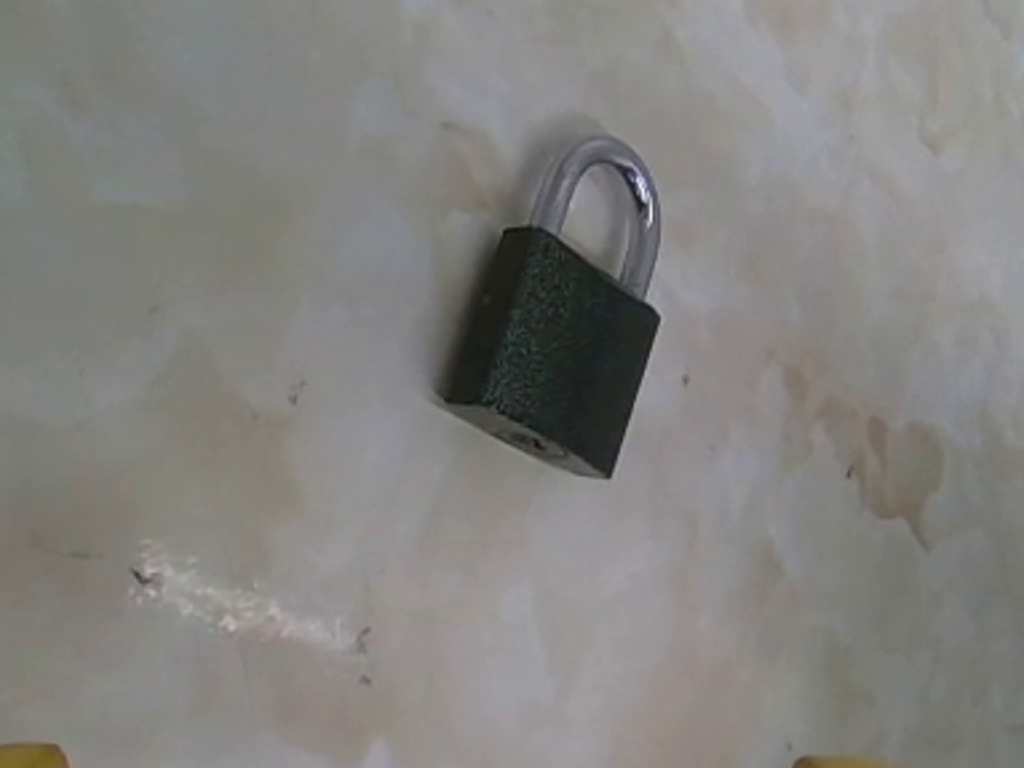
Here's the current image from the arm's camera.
1. Find the black padlock. Give the pixel, then the depth in cm.
(560, 346), 16 centimeters
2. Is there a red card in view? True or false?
false
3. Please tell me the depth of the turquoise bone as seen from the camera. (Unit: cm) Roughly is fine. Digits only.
no turquoise bone in this image
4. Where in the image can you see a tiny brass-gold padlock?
can't see any tiny brass-gold padlock
